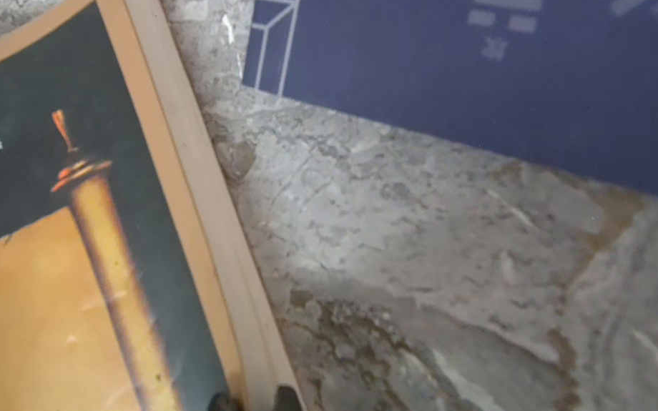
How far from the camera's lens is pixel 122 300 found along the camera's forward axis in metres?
0.11

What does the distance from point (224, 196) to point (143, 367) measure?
1.53 inches

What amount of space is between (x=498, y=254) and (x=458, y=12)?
0.04 metres

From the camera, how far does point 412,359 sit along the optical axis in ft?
0.34

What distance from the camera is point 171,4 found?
11.5 cm

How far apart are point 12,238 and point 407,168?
9.4 centimetres

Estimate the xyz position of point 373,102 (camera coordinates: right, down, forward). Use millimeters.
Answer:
(8, -19, 96)

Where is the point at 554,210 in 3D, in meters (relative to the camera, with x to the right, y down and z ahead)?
(0.038, 0.000, 0.091)

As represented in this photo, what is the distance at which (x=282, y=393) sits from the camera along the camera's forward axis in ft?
0.31

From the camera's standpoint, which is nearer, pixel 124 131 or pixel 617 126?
pixel 617 126

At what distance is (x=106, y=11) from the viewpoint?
0.367ft

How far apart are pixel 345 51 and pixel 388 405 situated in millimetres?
67

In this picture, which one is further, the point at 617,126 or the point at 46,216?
the point at 46,216

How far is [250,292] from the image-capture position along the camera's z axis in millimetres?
107

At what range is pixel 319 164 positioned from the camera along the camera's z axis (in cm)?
10.5

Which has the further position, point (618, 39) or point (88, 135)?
point (88, 135)

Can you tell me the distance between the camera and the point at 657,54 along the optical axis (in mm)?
77

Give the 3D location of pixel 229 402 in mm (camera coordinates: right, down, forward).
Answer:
(-19, 33, 91)

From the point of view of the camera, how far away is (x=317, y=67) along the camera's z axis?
0.10m

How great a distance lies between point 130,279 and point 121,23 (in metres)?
0.06

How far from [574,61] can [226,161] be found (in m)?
0.07
